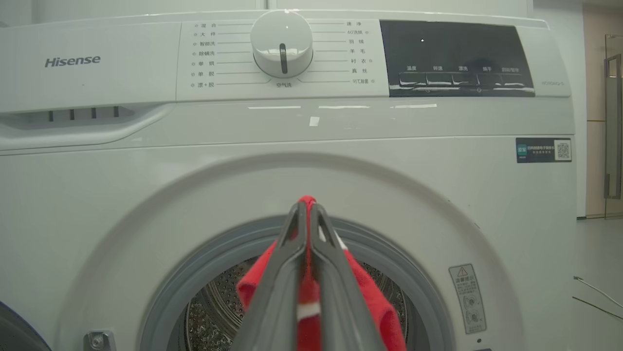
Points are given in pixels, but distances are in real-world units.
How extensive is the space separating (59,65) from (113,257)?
186mm

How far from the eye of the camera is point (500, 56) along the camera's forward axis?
0.739 ft

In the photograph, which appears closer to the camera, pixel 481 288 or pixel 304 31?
pixel 304 31

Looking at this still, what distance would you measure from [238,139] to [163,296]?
0.549 ft

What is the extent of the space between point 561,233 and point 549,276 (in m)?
0.045

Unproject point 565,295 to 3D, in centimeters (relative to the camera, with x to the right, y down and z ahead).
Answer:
(26.7, 10.7, 23.5)

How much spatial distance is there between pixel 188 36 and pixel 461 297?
37.1cm

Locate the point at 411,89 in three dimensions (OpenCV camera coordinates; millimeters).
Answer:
(93, -95, 218)

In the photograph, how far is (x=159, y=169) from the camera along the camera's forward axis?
0.682 feet

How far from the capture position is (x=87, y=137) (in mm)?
202

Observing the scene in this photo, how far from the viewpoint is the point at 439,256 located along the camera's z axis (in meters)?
0.240

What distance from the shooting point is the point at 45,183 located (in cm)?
19.9

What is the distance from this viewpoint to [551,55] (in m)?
0.229

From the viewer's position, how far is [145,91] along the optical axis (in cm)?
20.4

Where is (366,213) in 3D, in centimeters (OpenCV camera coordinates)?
(5.3, 2.1, 23.1)

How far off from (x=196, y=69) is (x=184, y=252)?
0.556 feet

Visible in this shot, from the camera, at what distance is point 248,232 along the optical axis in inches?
8.98

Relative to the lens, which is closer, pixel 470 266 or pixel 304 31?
pixel 304 31

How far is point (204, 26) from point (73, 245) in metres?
0.232

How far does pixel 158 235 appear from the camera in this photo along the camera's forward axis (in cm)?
22.4
